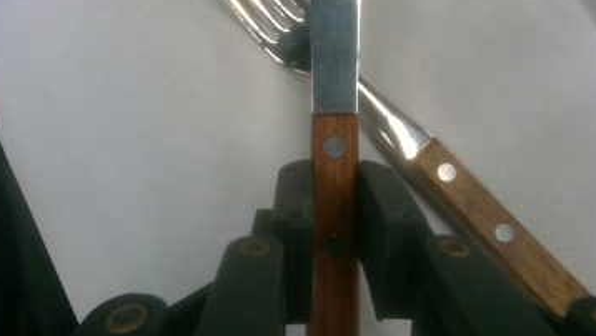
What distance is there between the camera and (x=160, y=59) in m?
0.136

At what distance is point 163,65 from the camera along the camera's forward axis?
0.447 ft

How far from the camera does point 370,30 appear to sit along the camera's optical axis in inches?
5.29

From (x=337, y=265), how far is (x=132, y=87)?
0.102 m

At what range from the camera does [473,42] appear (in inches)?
5.22

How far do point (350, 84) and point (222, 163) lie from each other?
0.064 meters

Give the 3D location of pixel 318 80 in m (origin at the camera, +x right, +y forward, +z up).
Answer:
(0.005, 0.087, 0.021)

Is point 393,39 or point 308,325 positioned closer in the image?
point 308,325

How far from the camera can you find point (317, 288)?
8.6 centimetres

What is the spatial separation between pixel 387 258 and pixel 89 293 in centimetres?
11.5

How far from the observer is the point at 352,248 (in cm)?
8.7

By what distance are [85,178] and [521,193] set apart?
0.159m

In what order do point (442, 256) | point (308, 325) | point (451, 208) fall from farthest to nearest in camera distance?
1. point (451, 208)
2. point (308, 325)
3. point (442, 256)

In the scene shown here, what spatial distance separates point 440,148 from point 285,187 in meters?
0.060

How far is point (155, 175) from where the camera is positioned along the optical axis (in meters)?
0.133

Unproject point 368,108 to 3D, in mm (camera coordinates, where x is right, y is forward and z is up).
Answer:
(25, 128, 21)

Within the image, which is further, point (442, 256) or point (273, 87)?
point (273, 87)

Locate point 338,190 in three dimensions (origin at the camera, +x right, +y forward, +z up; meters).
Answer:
(0.010, 0.086, -0.005)

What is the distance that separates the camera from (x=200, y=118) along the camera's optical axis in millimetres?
134

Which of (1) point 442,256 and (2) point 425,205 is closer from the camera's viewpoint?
(1) point 442,256

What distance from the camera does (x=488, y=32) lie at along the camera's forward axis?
0.435ft

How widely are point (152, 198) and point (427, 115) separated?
10.5cm

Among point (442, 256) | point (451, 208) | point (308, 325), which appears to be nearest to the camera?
point (442, 256)
